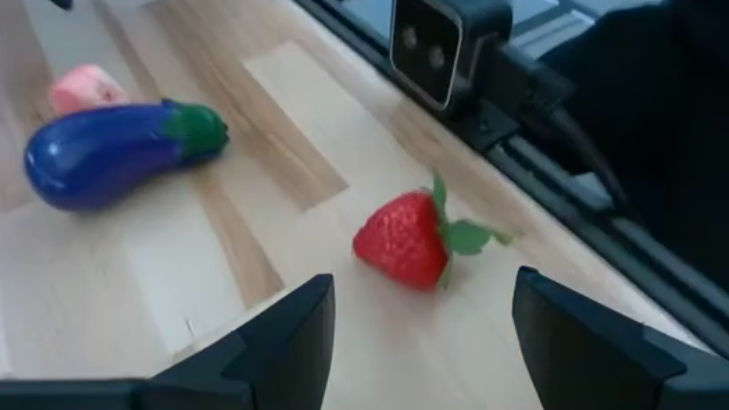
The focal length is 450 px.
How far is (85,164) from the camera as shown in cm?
17.6

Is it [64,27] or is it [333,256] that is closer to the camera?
[333,256]

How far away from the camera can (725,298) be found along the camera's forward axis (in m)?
0.151

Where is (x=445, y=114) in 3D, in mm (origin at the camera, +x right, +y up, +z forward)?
(37, 42, 207)

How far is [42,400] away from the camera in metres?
0.036

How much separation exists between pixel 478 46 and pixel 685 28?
20.74 inches

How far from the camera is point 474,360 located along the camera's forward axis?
14.5 cm

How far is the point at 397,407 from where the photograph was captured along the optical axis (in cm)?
13.7

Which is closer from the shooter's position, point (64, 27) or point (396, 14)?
point (396, 14)

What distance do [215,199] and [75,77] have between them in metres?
0.092

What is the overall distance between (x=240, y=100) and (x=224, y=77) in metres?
0.025

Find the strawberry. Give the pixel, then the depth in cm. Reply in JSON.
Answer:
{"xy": [408, 241], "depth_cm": 14.7}

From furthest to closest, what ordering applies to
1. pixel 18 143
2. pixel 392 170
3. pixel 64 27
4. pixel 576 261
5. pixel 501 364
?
pixel 64 27, pixel 18 143, pixel 392 170, pixel 576 261, pixel 501 364

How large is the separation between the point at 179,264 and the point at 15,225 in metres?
0.079

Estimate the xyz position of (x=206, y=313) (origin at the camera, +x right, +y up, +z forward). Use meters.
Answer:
(-0.056, -0.039, 0.162)

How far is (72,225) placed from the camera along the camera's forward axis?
190 millimetres

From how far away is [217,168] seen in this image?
0.206 metres

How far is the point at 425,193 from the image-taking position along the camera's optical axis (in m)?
0.154
